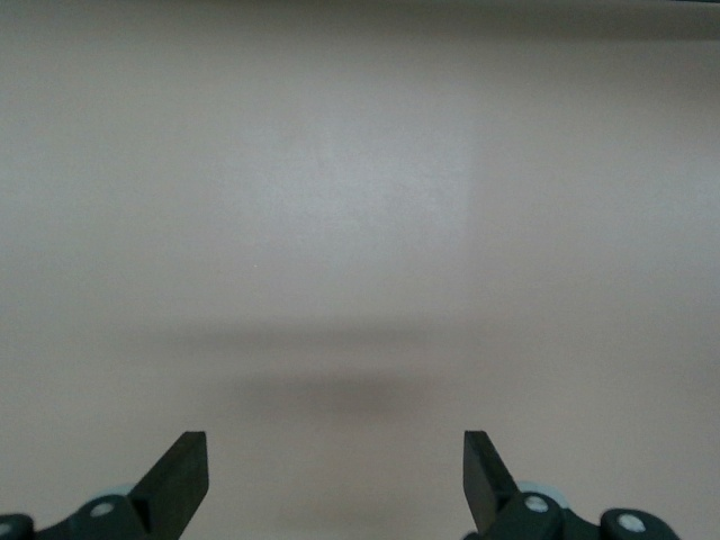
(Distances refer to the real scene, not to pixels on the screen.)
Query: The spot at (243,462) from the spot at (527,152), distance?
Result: approx. 55.0 cm
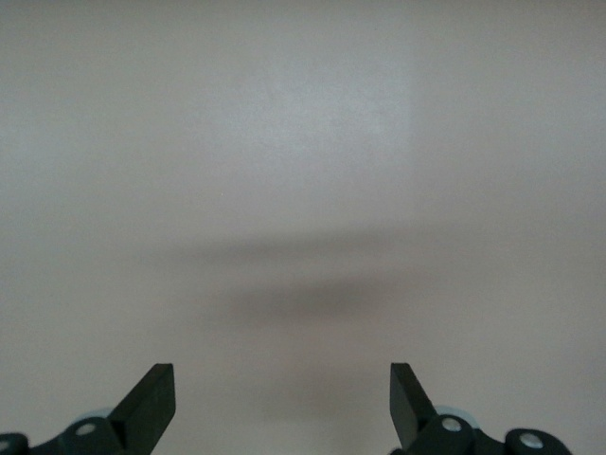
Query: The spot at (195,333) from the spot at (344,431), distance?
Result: approx. 28.5 cm
